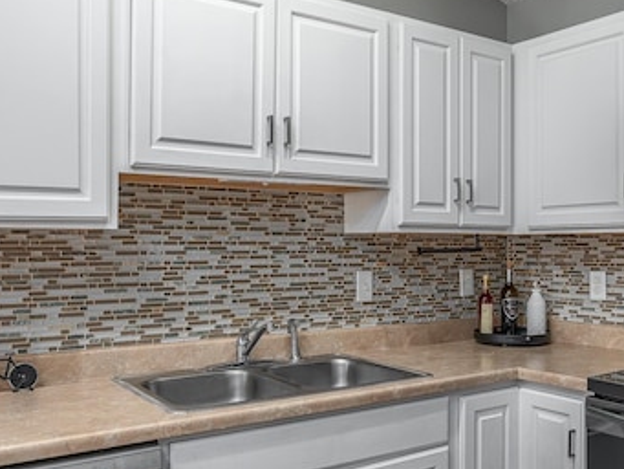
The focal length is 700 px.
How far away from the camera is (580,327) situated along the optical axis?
273 centimetres

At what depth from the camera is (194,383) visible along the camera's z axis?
2.23 meters

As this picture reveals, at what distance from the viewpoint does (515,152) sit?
268 cm

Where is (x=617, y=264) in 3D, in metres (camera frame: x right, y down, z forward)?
(1.18, 0.12, 2.61)

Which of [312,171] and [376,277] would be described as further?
[376,277]

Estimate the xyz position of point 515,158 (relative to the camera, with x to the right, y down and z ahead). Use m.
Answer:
(0.79, -0.30, 2.68)

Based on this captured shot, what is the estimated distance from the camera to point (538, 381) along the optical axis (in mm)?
2160

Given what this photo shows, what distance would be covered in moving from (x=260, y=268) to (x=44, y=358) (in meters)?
0.73

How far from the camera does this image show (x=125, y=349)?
2.21 metres

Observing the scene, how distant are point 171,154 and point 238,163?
0.20m

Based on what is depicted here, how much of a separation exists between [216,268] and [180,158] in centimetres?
52

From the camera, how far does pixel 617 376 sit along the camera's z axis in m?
1.99

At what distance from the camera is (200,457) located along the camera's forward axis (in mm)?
1670

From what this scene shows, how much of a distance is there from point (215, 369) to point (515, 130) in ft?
4.70

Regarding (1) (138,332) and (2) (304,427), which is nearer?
(2) (304,427)

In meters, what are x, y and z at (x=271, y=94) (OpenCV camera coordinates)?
(-0.11, -0.41, 2.12)

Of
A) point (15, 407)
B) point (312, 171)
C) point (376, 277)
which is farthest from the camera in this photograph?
point (376, 277)

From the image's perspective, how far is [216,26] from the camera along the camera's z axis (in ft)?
6.69

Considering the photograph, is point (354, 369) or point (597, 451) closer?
point (597, 451)

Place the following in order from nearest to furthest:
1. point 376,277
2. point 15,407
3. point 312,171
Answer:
point 15,407
point 312,171
point 376,277

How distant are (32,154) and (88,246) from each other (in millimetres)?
438

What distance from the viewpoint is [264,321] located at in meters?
2.40

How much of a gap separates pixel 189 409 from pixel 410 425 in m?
0.66
